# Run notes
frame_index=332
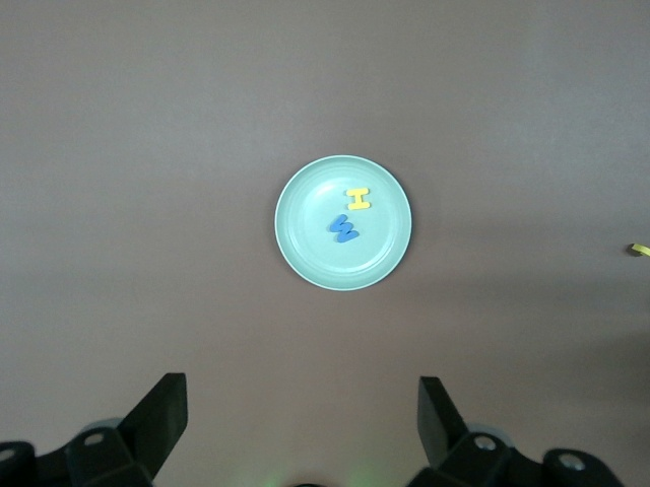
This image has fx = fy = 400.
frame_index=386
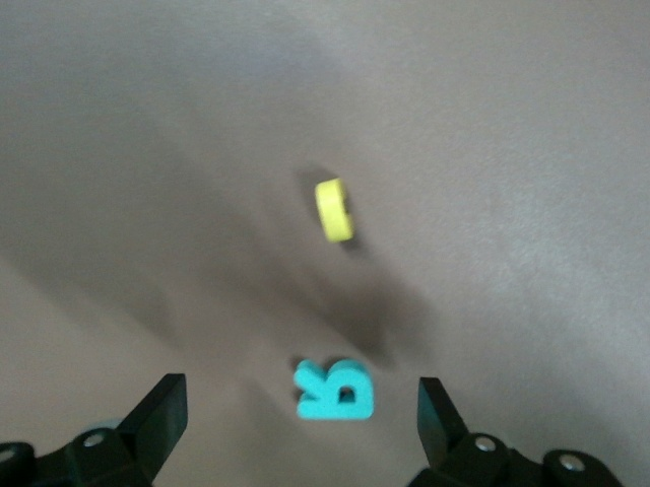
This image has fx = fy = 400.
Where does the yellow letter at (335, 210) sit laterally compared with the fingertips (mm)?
right by 13 mm

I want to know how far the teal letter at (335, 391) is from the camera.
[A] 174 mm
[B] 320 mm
[A]

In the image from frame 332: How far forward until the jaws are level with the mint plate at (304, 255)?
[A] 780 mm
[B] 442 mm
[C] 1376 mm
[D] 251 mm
[B]

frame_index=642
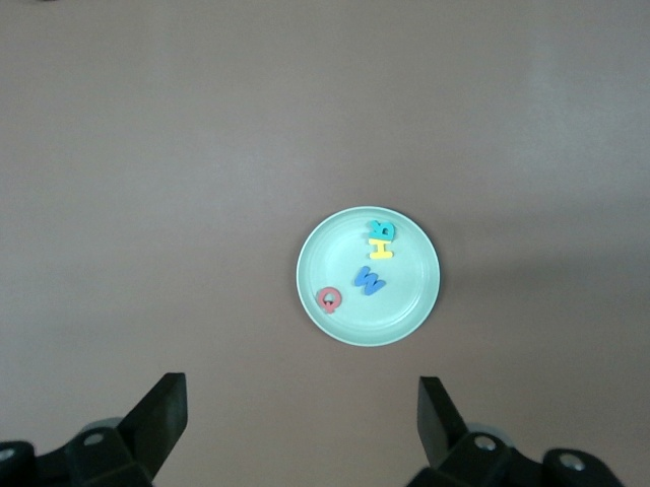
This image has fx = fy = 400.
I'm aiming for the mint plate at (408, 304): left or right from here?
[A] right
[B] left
[A]

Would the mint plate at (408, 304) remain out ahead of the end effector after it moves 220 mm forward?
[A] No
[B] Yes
[B]

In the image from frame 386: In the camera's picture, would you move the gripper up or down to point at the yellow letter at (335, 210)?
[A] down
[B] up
[B]

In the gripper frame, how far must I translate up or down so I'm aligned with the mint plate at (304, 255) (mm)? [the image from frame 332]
up by 12 mm

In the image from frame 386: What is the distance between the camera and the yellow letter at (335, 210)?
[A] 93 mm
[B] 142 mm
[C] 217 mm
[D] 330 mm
[B]

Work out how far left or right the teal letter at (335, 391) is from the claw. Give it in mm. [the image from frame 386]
right by 13 mm

